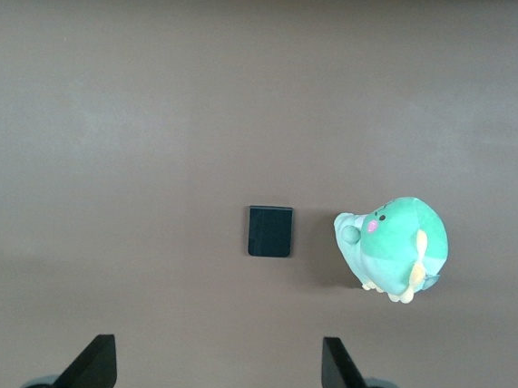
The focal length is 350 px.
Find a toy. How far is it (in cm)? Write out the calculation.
Pixel: (395, 246)
Edge pixels: (383, 206), (408, 302)
Size in the image = sqrt((408 - 383)**2 + (302 - 206)**2) = 99 px
Physical size ~ 12.3 cm
Distance = focal length * physical size / size in the image = 350 * 12.3 / 99 = 43.5 cm
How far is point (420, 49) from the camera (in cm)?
56.2
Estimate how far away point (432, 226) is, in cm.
41.7
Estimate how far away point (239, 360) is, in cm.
62.6
